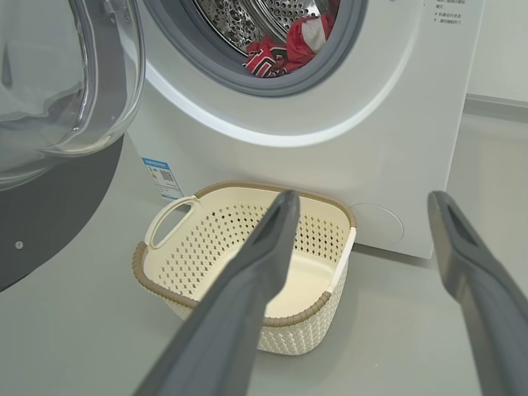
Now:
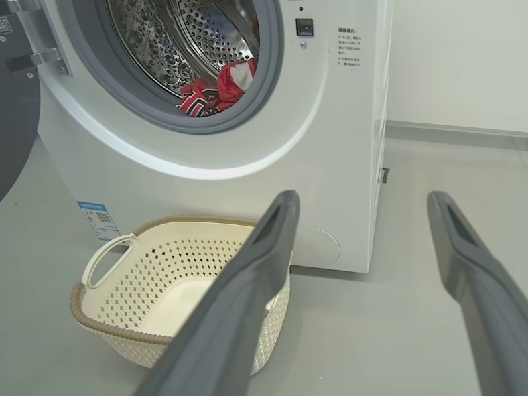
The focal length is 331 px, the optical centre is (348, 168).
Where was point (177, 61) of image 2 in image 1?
[242, 17]
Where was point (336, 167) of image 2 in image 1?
[413, 143]
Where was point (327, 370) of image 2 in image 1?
[384, 357]
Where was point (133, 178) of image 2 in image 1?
[196, 139]
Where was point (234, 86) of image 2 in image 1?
[304, 45]
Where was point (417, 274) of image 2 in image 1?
hidden
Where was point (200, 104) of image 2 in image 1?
[268, 63]
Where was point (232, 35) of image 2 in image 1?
out of view
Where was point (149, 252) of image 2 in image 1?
[210, 215]
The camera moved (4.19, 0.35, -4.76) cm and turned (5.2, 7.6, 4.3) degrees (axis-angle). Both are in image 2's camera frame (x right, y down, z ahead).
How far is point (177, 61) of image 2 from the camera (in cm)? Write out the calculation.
Match in image 1: (242, 17)
Lens distortion: small
With the camera's turn undone = (242, 17) rotated by (-5.2, -7.6, -4.3) degrees = (186, 55)
Disparity in x = 186 - 177 = 9 px, too small to triangulate
Depth by eye ≈ 73.3 cm
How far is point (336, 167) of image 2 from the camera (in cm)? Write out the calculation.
Match in image 1: (413, 143)
Lens distortion: small
With the camera's turn undone = (413, 143) rotated by (-5.2, -7.6, -4.3) degrees = (367, 170)
Disparity in x = 367 - 336 = 31 px
Pixels from centre = 367 - 348 = 19 px
Depth = (focal length · move right - pixels from centre · move ahead) / disparity = (331 · 4.19 - 19 · (-4.76)) / 31 = (1386.89 - (-90.44)) / 31 = 1477.33 / 31 = 47.7 cm
